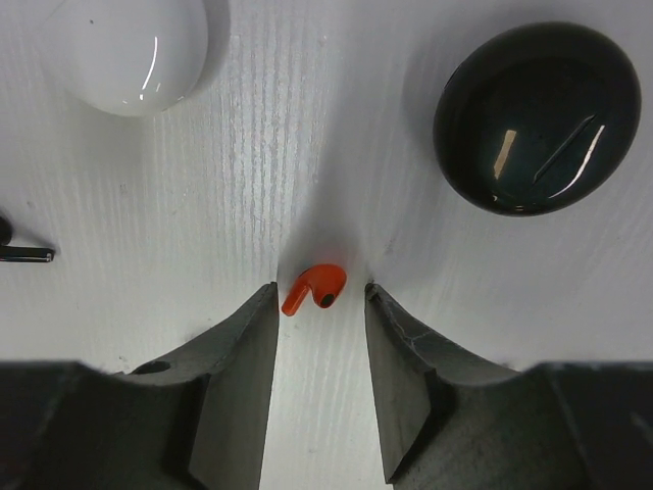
Which half of a mirrored copy of this photo contains the glossy black round puck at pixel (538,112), right or left? Left
Would pushing the glossy black round puck away from the small red stemmed plastic earbud at pixel (324,280) send it rightward in this image? Yes
Suppose a cable pulls the small red stemmed plastic earbud at pixel (324,280) and the glossy black round puck toward the lens at the same speed. Does the glossy black round puck arrive first? Yes
If a level laser beam moves downward across the image from its top, which of the glossy black round puck or the small red stemmed plastic earbud at pixel (324,280) does it cross first? The glossy black round puck
A curtain is lowered over the photo from its top edge. Which of the small red stemmed plastic earbud at pixel (324,280) or the glossy black round puck gets covered first? The glossy black round puck
